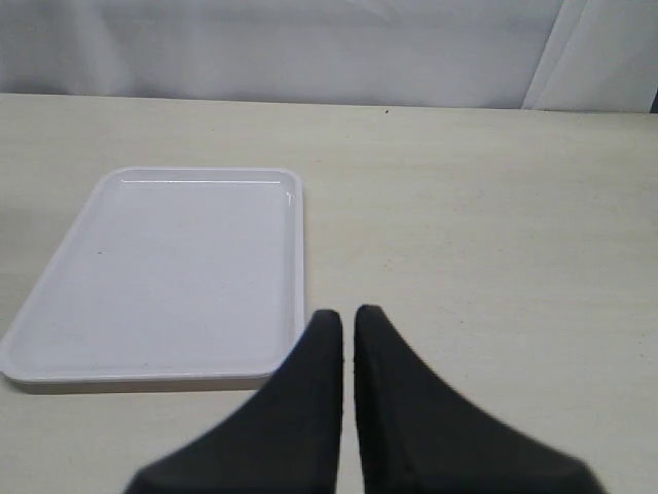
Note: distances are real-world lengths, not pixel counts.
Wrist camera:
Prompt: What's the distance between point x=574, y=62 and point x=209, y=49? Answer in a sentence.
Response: Taking depth into account, point x=574, y=62 and point x=209, y=49 are 49.0 cm apart.

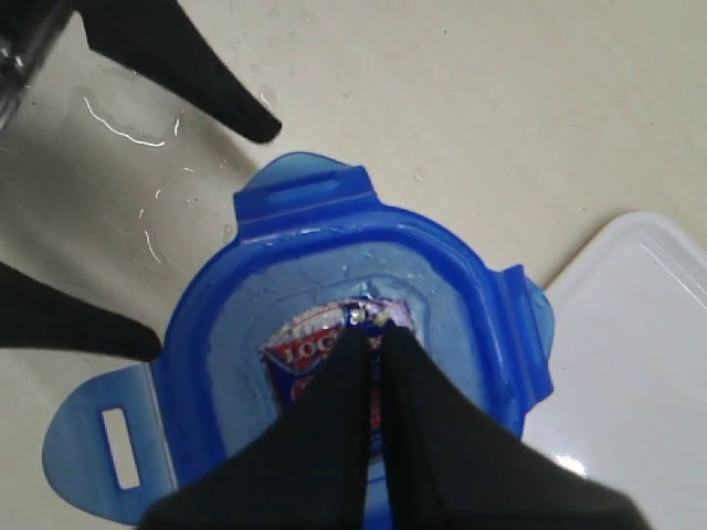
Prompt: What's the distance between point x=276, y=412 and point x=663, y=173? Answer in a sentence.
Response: Taking depth into account, point x=276, y=412 and point x=663, y=173 are 31.9 cm apart.

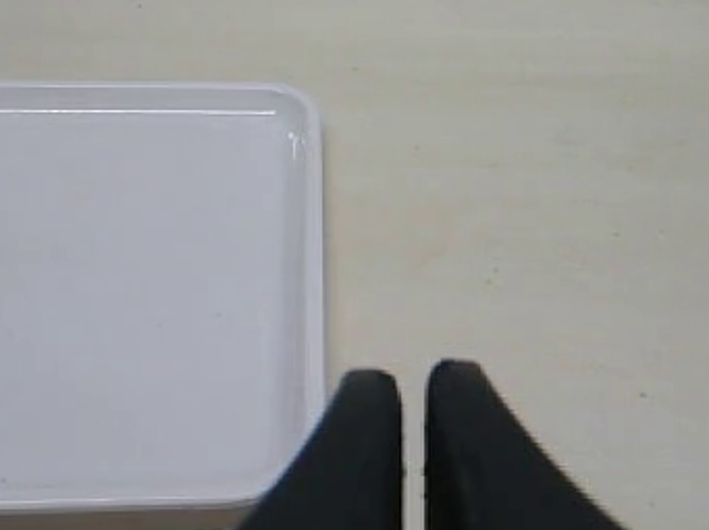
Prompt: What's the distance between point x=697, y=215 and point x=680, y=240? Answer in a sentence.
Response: Taking depth into account, point x=697, y=215 and point x=680, y=240 are 2.4 cm apart.

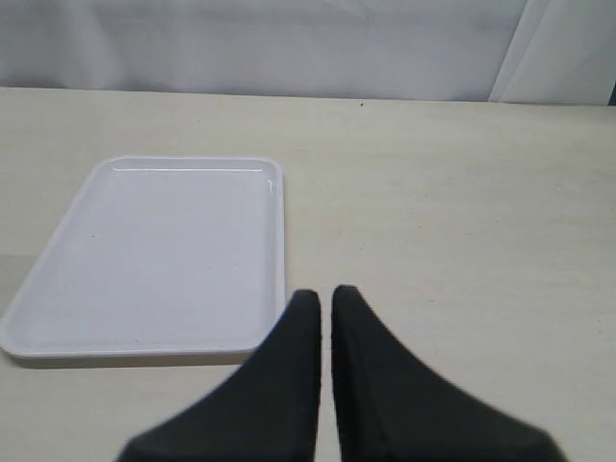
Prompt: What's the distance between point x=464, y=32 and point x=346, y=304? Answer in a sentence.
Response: Taking depth into account, point x=464, y=32 and point x=346, y=304 are 65.8 cm apart.

